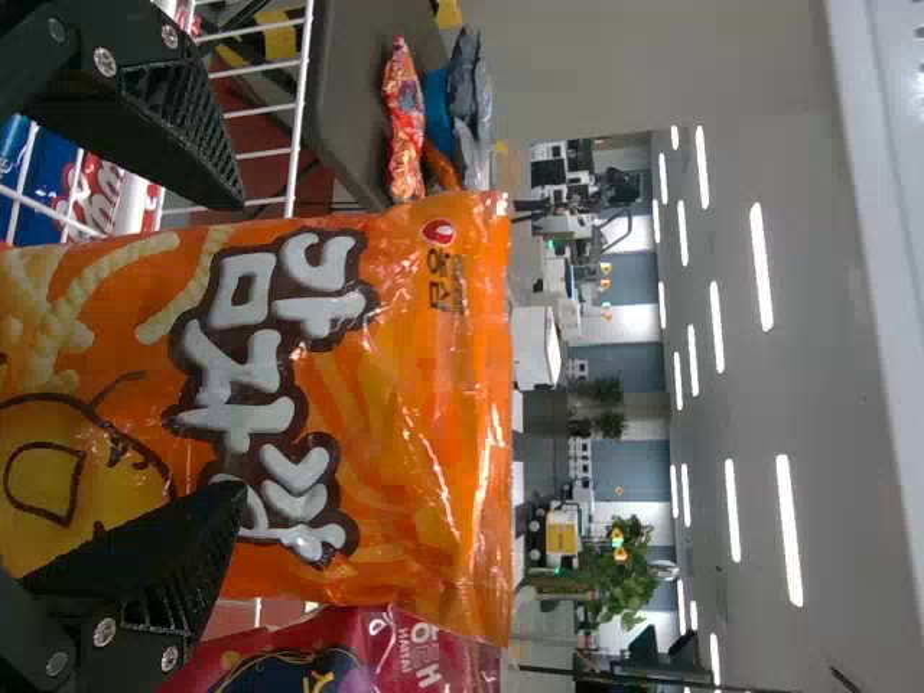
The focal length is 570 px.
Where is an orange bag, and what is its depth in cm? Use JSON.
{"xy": [319, 361], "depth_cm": 18.5}
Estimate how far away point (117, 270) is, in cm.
20.0
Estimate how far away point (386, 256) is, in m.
0.203
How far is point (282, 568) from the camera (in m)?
0.195
